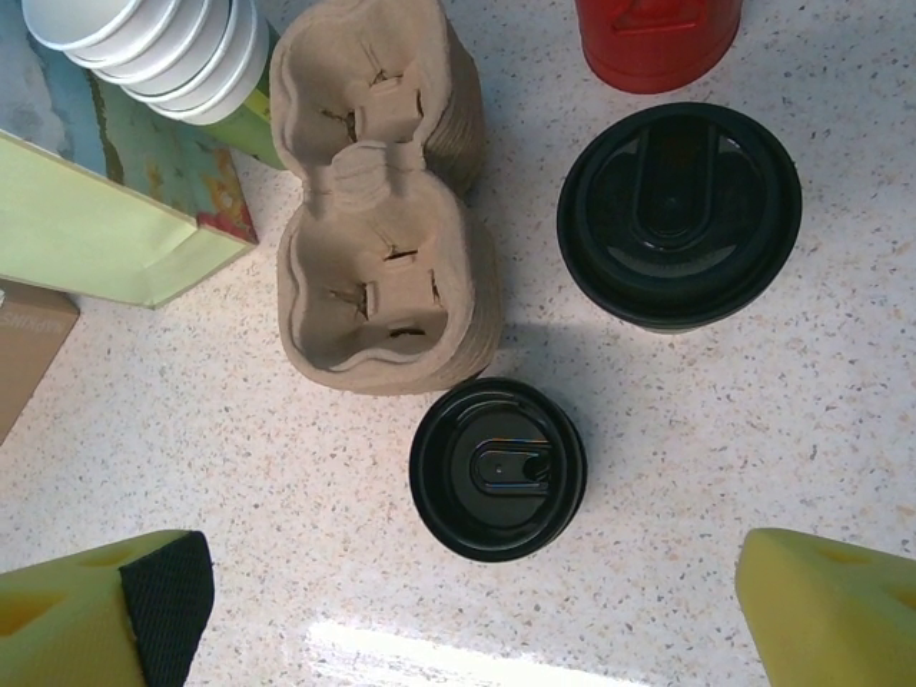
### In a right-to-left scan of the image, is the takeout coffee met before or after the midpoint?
Before

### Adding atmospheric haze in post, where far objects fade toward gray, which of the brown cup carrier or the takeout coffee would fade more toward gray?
The brown cup carrier

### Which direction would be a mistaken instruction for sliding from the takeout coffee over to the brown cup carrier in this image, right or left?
Right

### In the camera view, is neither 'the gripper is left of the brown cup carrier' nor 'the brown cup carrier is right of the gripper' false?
No

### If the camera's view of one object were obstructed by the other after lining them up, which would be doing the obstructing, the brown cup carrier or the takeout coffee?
The takeout coffee

